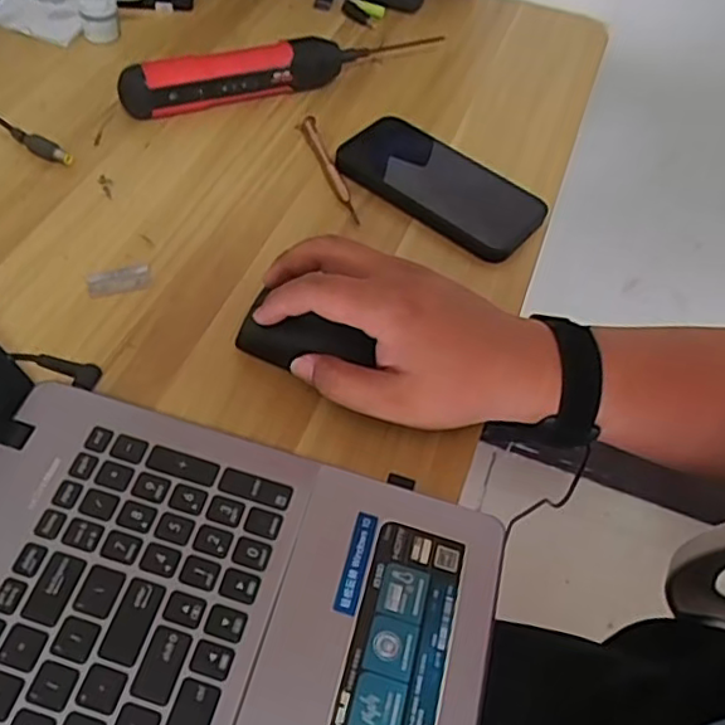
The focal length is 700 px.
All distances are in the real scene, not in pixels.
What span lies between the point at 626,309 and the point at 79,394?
2.446 feet

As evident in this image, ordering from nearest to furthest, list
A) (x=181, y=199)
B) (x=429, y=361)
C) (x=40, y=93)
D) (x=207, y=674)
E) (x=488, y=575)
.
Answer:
(x=207, y=674) < (x=488, y=575) < (x=429, y=361) < (x=181, y=199) < (x=40, y=93)

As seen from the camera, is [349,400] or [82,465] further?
[349,400]

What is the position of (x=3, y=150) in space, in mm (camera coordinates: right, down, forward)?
(-260, -151, 495)

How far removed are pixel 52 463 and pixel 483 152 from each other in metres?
0.476

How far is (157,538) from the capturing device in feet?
1.039

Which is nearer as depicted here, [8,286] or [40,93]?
[8,286]

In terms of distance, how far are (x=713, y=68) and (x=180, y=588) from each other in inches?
25.09

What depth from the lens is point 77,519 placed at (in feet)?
1.037

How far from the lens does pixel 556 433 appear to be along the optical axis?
0.397m

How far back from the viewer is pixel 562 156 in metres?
0.663

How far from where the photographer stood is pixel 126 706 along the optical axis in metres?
0.272

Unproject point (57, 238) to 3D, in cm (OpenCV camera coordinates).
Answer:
(-20.0, -7.9, 44.8)

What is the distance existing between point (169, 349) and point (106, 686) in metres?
0.191

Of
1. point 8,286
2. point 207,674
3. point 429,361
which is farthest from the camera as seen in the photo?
point 8,286

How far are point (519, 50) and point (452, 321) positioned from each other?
39.1cm

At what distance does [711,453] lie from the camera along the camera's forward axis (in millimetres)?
401

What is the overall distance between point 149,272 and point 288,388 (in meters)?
0.122

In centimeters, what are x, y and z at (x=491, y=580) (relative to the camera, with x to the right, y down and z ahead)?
(5.8, 10.2, 32.6)

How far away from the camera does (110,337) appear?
406 mm

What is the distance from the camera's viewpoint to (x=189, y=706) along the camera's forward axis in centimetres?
27.6

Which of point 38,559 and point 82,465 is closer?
point 38,559

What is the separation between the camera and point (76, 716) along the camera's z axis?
267 mm
